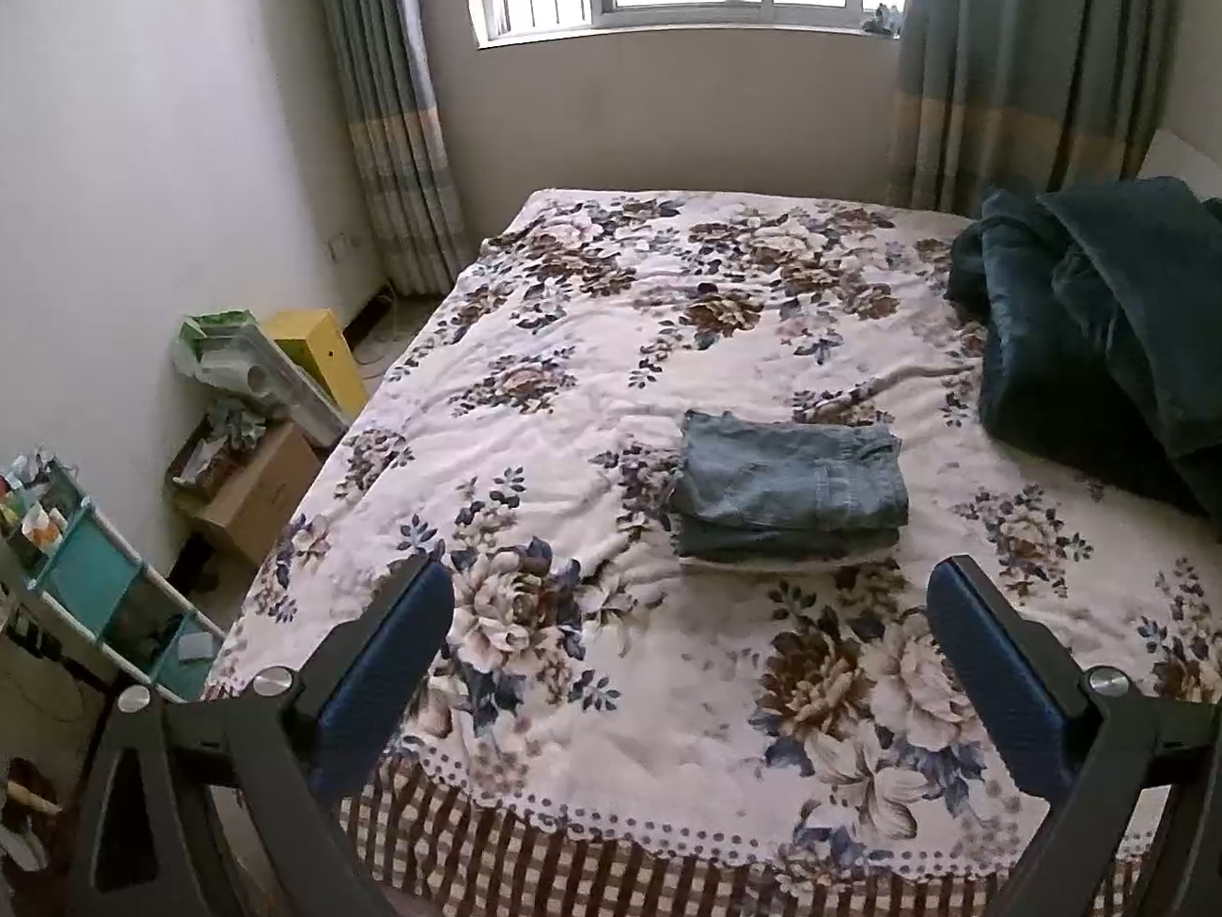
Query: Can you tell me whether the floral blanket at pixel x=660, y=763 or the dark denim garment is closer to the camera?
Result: The floral blanket
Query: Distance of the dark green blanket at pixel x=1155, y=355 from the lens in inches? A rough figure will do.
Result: 30 inches
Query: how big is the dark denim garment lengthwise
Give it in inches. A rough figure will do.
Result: 12 inches
